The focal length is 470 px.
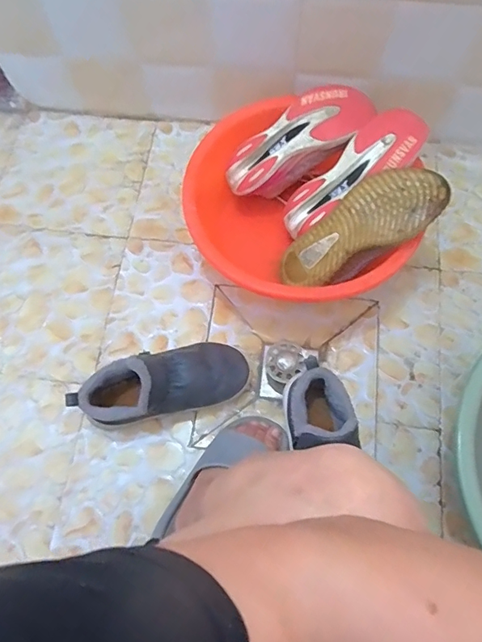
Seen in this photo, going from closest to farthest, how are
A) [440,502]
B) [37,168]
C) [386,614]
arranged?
[386,614] < [440,502] < [37,168]

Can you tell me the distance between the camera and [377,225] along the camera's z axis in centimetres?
71.0

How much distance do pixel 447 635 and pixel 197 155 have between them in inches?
29.22

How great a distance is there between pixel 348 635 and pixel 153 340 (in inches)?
26.37

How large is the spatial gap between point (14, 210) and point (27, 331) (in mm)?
258

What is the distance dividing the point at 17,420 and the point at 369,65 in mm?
835

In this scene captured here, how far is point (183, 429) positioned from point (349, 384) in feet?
0.931

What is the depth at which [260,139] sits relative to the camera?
2.673 ft

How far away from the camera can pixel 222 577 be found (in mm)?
184

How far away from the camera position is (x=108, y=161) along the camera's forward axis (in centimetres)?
95.4

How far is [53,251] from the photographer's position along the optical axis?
881 mm

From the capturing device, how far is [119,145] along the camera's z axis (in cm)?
96.3

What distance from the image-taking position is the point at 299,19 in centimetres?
74.1

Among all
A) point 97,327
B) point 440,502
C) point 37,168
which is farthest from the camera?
point 37,168

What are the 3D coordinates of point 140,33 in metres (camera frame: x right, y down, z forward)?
(-0.176, -0.503, 0.819)

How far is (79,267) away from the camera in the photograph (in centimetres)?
86.9

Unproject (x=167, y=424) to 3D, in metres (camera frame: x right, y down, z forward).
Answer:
(-0.121, 0.171, 0.769)

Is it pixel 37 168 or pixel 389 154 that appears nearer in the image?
pixel 389 154

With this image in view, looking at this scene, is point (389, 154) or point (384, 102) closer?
point (389, 154)

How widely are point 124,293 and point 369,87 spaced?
1.867 feet

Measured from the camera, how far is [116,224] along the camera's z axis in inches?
35.35

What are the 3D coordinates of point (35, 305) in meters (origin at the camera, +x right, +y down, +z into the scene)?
(-0.369, -0.028, 0.843)
